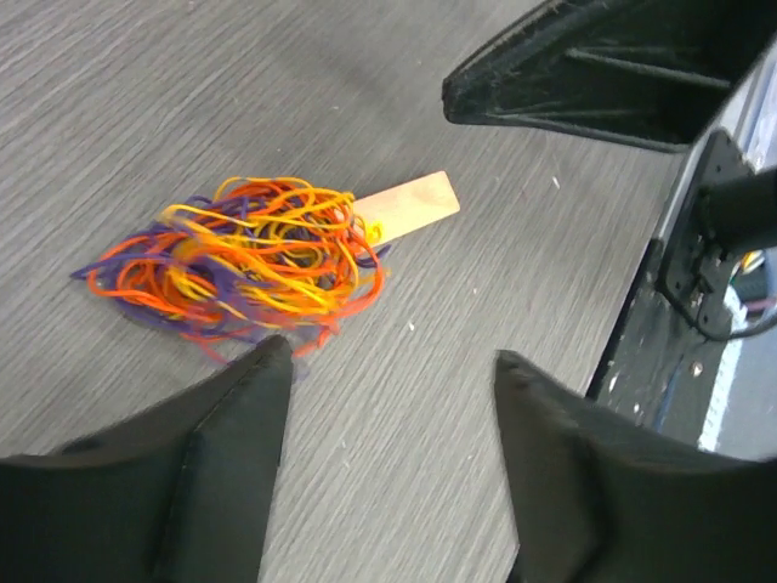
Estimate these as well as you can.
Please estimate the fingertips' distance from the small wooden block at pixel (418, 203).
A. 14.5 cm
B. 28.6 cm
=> A.
